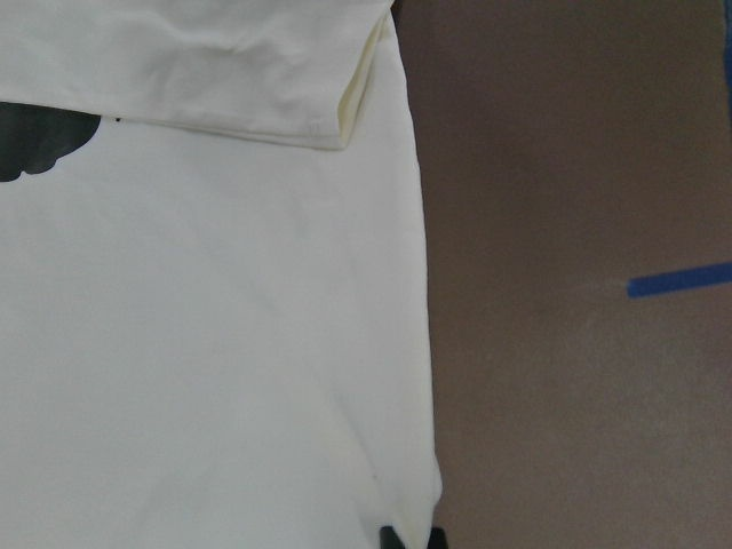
Depth of pixel (x=124, y=117) from the viewer?
Options: 0.136 meters | 0.293 meters | 0.063 meters
0.293 meters

distance pixel (x=553, y=288) and pixel (x=183, y=114)
Options: 0.137 meters | 0.215 meters
0.215 meters

distance pixel (x=503, y=21) and pixel (x=462, y=239)
Options: 0.105 meters | 0.032 meters | 0.017 meters | 0.058 meters
0.105 meters

What's the camera's distance to pixel (x=302, y=148)?
Options: 0.275 meters | 0.561 meters | 0.135 meters
0.275 meters

Using depth, how far is pixel (x=302, y=148) from pixel (x=469, y=108)?
Options: 0.147 meters | 0.087 meters
0.087 meters

What's the depth of pixel (x=503, y=21) in this frame?
Options: 0.082 meters | 0.172 meters | 0.249 meters | 0.119 meters
0.249 meters

Estimate depth: pixel (x=462, y=239).
Options: 0.483 meters | 0.272 meters | 0.858 meters | 0.153 meters
0.272 meters

